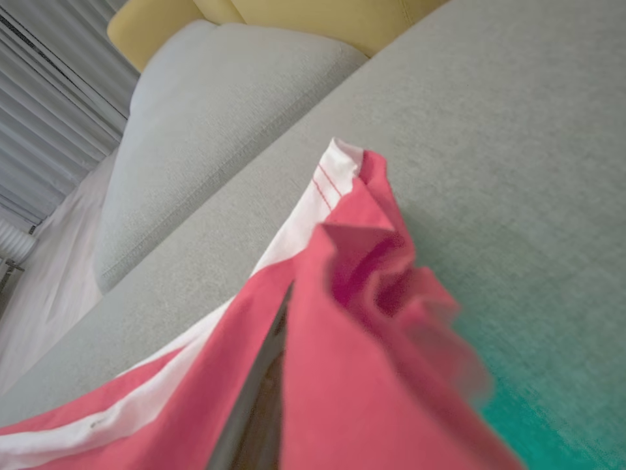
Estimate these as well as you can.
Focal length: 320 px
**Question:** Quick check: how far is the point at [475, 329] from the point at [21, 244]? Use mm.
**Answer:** 3470 millimeters

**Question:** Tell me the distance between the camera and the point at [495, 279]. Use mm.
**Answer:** 119 millimeters

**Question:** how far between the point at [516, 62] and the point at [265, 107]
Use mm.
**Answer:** 337 millimeters

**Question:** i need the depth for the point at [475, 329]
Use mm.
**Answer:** 111 millimeters

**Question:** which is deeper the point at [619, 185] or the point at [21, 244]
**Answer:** the point at [21, 244]

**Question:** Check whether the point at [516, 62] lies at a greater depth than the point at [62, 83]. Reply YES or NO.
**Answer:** NO

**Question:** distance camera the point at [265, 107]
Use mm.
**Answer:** 463 millimeters

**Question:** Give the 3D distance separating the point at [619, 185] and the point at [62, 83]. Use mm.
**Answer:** 3703 millimeters

